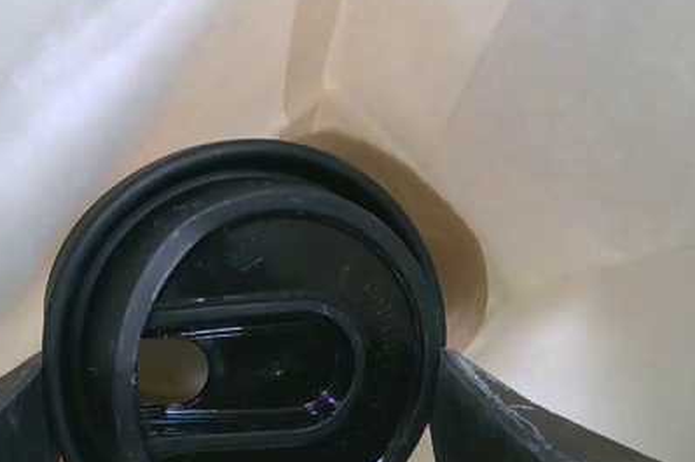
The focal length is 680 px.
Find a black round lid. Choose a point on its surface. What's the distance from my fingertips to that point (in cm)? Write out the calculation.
Where the fingertips would meet: at (247, 362), depth ≈ 14.9 cm
Black round lid: at (257, 257), depth ≈ 13.0 cm
Ahead = object depth - fingertip depth = 13.0 - 14.9 = -1.9 cm
Right of the fingertips ≈ 0.2 cm
Down from the fingertips ≈ -2.3 cm
Straight-line distance = sqrt(ahead^2 + right^2 + down^2) = sqrt((-1.9)^2 + 0.2^2 + (-2.3)^2) = 3.0 cm
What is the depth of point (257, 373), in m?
0.13
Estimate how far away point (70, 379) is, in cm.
13.0
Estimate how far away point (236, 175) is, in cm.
13.6
